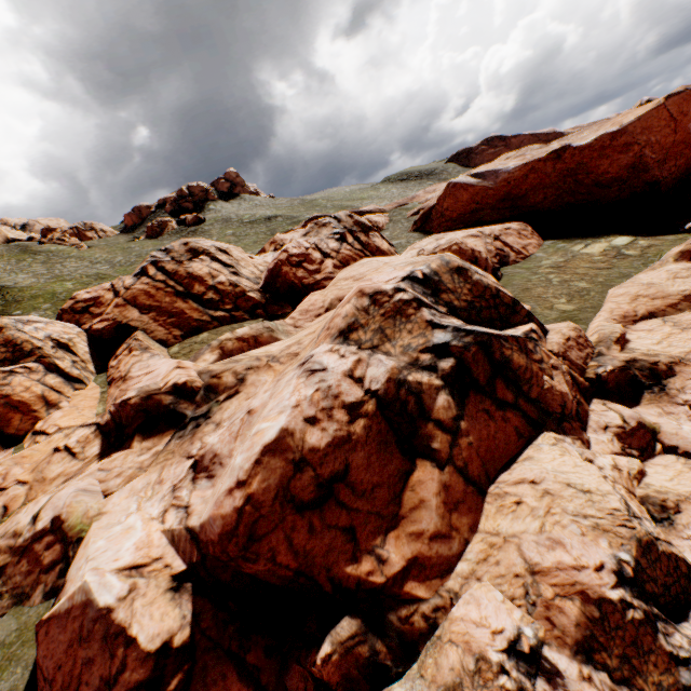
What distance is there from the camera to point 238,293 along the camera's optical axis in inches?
1191

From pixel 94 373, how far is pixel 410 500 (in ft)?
85.8

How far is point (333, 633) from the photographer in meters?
7.70

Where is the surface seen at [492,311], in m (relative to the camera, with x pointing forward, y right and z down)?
(14.16, 6.04, -1.39)

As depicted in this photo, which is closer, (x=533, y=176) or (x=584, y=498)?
(x=584, y=498)

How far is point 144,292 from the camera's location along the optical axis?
28953 mm

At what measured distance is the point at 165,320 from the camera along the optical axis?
28.3m

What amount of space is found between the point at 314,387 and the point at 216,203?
78.5m

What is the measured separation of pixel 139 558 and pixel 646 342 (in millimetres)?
20291

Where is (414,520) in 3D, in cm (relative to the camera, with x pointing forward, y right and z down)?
(880, 175, 447)

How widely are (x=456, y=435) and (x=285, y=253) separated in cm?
2526

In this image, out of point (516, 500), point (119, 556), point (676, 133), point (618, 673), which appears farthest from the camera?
point (676, 133)

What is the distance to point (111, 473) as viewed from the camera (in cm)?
1471

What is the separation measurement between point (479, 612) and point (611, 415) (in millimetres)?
8871

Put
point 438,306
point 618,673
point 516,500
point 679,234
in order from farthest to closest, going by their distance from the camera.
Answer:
point 679,234
point 438,306
point 516,500
point 618,673

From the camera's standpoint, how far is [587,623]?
249 inches

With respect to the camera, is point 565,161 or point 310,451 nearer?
point 310,451

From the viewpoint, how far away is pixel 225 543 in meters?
7.96

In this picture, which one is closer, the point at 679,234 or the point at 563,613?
the point at 563,613

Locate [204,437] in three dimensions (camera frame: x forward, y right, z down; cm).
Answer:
(1443, -588, 386)

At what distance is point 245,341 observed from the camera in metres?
21.9

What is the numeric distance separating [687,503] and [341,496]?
9.60 meters

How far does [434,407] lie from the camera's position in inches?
397
